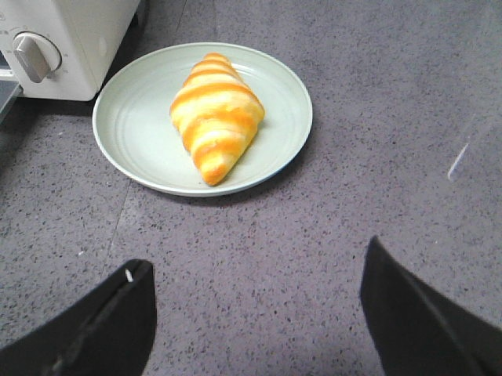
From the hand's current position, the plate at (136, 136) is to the left.
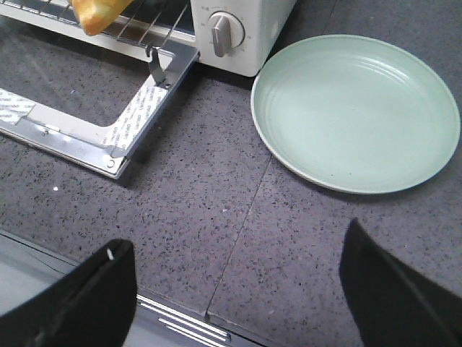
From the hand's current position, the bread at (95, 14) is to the left.
